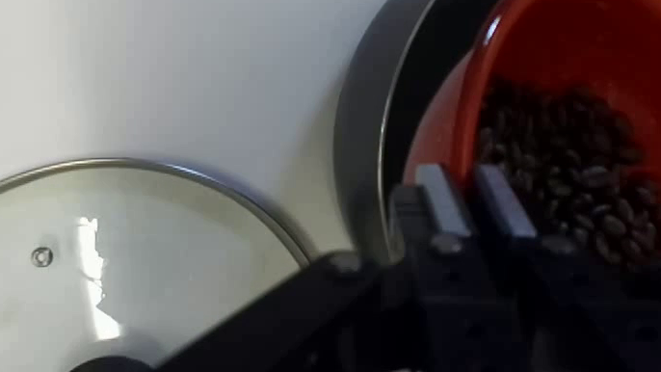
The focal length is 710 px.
Can you measure point (20, 98) to point (638, 2)?
[1] 494 millimetres
[2] 282 millimetres
[2]
Can you measure point (619, 353) to point (32, 223)?
[1] 85 millimetres
[2] 321 millimetres
[3] 165 millimetres
[2]
Can you measure point (12, 28) to point (224, 70)?
[1] 106 millimetres
[2] 168 millimetres
[3] 67 millimetres
[1]
